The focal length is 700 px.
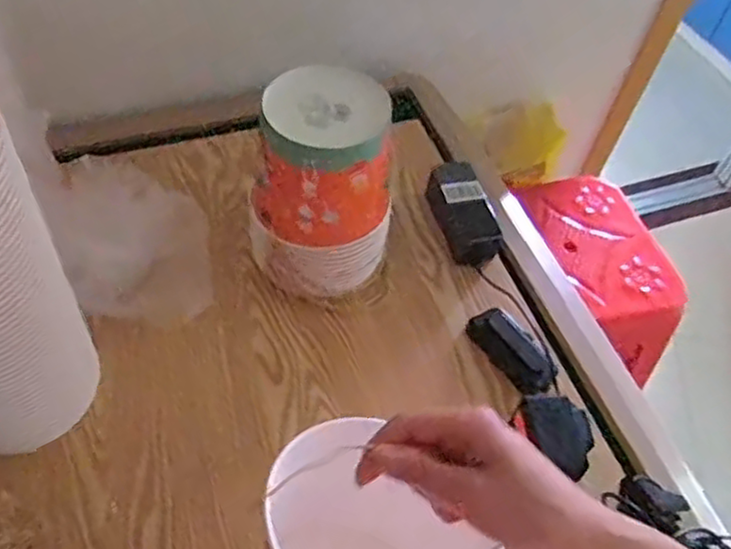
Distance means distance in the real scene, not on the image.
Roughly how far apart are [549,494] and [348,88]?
18.47 inches

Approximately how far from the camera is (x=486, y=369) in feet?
2.600

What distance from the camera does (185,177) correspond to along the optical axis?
0.921m

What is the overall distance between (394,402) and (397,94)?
0.474 meters

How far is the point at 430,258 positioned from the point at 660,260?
447 millimetres

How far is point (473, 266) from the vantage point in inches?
34.01

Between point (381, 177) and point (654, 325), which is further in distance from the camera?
point (654, 325)

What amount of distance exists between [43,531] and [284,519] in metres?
0.256

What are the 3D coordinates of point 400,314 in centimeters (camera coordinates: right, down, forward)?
(4.0, 4.8, 82.6)

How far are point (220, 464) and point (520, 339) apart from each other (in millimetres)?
350

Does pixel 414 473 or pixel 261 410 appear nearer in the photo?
pixel 414 473

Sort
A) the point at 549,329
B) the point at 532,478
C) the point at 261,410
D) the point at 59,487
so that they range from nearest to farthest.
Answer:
the point at 532,478
the point at 59,487
the point at 261,410
the point at 549,329

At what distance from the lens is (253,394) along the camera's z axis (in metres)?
0.740

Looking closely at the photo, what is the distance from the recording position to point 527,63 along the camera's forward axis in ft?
4.446

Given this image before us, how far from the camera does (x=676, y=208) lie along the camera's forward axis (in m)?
2.180

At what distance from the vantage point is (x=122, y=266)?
0.779 metres

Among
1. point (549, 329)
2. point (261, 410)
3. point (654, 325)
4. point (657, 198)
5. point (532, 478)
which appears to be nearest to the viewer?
point (532, 478)

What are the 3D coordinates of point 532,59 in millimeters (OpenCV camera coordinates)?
(311, -403, 1352)

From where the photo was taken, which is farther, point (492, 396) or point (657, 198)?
point (657, 198)

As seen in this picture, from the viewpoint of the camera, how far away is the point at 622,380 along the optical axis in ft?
2.667

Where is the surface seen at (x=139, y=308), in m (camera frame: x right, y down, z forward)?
(-0.258, 0.039, 0.774)

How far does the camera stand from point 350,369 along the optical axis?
78.1 cm

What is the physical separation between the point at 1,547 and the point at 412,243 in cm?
56.5
